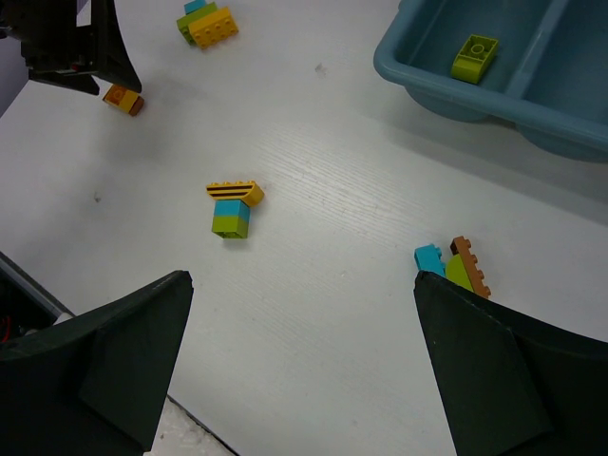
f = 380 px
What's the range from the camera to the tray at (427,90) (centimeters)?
around 35 centimeters
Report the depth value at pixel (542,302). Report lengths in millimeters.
around 351 millimeters
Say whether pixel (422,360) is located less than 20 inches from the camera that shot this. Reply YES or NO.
YES
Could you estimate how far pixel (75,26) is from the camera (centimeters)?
around 39 centimeters
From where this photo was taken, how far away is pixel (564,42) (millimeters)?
around 404 millimeters
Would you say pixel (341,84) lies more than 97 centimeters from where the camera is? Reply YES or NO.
NO
